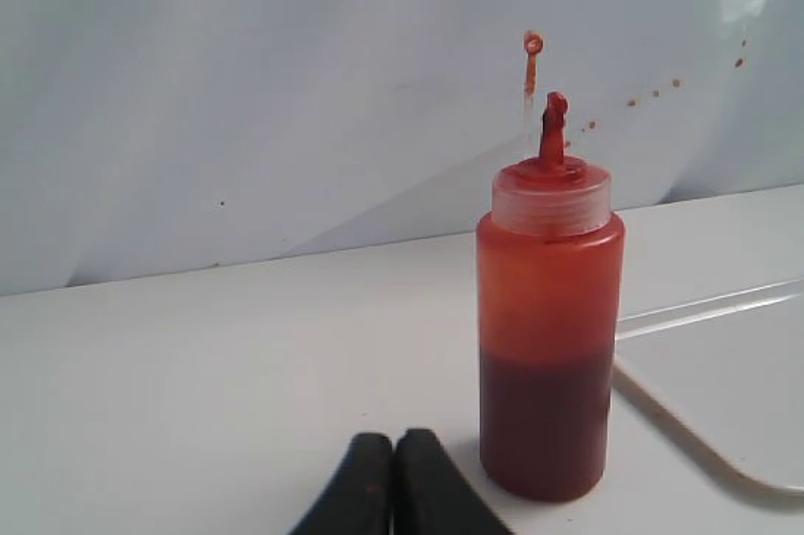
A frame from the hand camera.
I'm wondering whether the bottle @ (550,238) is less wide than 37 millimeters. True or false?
false
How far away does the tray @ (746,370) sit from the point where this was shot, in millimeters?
476 millimeters
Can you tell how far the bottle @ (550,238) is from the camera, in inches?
12.1 inches
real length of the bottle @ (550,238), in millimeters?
200 millimeters
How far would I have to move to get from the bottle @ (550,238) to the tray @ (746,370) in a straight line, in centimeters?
24.4 centimeters
